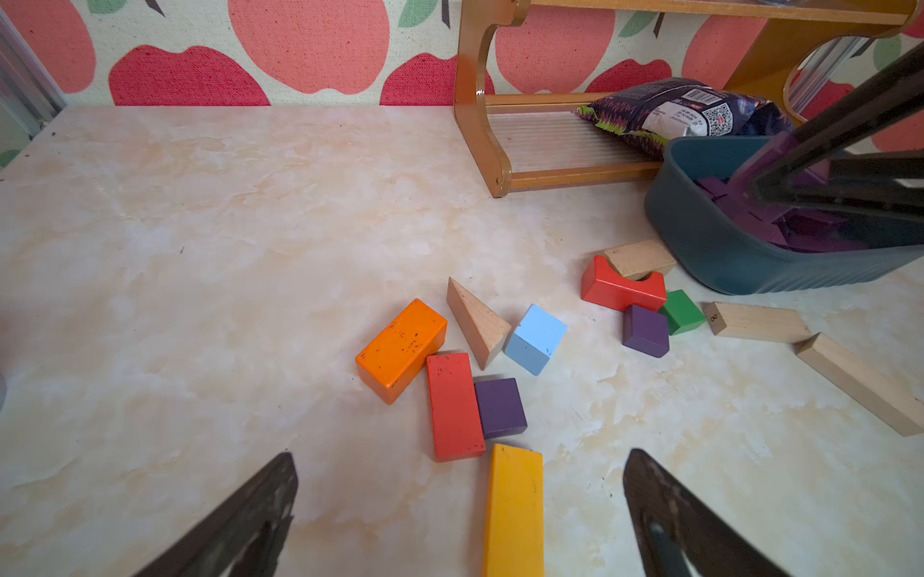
**Depth to the green block located at 681,312, please. [cm] Just the number.**
26.4

**Can I get the width of the purple cube located at 499,407? [cm] Just the number.**
2.8

**between the purple cube located at 499,407 and the bench located at 199,250 which is further from camera**
bench

**Between the bench located at 199,250 and the purple cube located at 499,407, how far is it? [cm] Just the number.**
27.3

